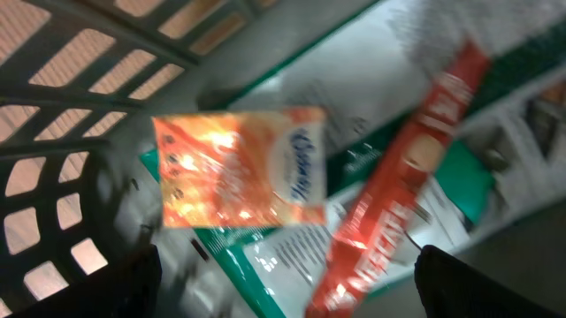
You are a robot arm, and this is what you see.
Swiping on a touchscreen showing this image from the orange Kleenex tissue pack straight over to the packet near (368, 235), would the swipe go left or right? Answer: right
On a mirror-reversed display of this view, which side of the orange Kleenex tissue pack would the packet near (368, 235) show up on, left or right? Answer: left
